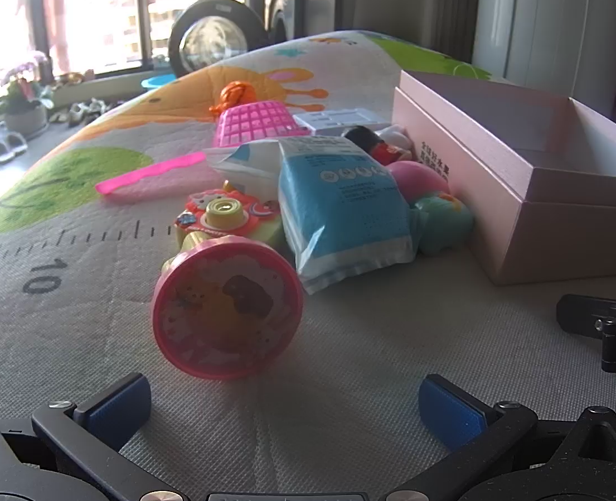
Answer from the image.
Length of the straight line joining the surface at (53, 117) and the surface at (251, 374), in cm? 262.3 centimetres
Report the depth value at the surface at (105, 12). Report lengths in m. 2.092 metres
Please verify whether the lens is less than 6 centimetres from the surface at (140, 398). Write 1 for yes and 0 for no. 0
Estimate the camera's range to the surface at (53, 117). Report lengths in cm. 210.3 centimetres
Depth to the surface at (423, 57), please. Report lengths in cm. 59.6 centimetres
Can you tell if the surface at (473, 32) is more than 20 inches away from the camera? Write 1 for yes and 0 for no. 1
